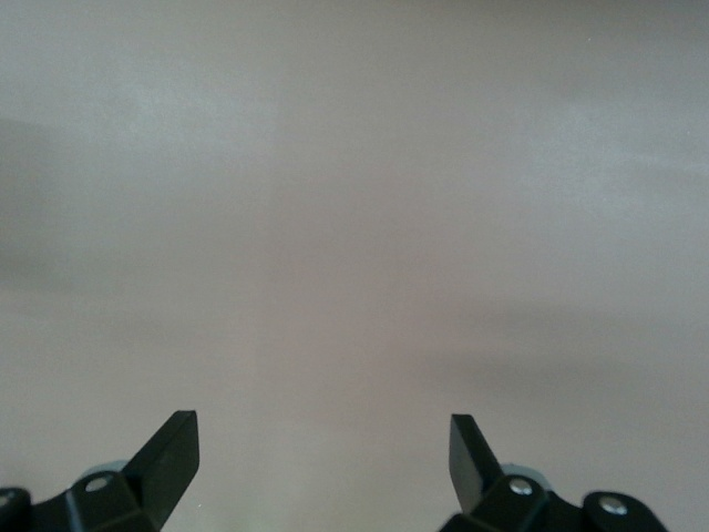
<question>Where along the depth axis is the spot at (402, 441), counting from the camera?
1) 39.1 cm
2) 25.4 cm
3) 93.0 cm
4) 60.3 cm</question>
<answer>4)</answer>
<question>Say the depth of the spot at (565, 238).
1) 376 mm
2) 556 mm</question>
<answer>2)</answer>
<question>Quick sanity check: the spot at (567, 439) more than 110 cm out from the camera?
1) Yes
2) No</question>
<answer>2)</answer>
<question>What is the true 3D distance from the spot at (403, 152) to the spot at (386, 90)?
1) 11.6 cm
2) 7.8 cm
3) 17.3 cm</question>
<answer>2)</answer>
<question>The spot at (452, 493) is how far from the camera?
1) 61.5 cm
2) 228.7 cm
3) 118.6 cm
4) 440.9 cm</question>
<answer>1)</answer>
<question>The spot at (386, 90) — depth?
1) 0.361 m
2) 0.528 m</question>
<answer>2)</answer>
